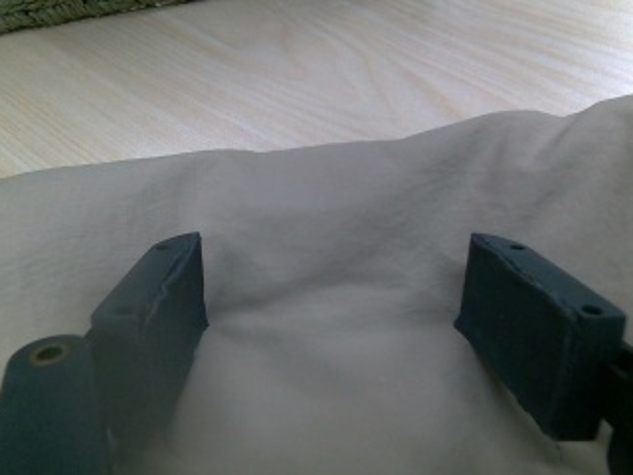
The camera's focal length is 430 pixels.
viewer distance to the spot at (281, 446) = 86 millimetres
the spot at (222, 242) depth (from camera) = 112 millimetres
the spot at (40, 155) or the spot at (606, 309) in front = The spot at (606, 309)
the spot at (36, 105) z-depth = 158 millimetres
